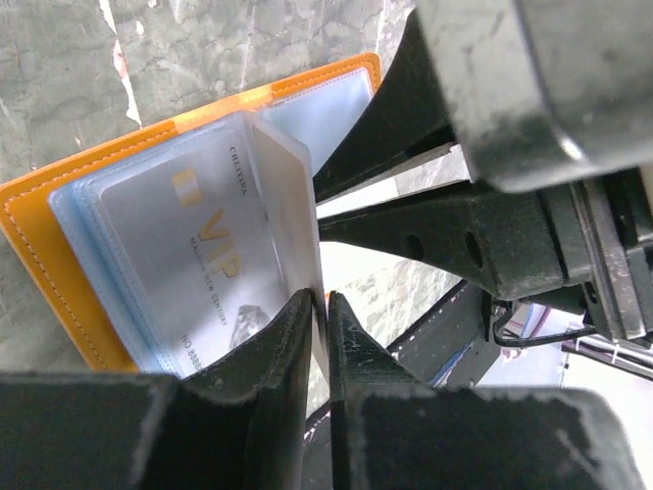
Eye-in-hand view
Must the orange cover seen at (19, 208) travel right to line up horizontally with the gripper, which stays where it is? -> yes
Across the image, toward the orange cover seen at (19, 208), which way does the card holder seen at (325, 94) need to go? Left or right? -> left
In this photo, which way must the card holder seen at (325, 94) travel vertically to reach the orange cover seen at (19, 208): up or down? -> down
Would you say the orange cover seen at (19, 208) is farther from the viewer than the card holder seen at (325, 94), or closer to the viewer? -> closer
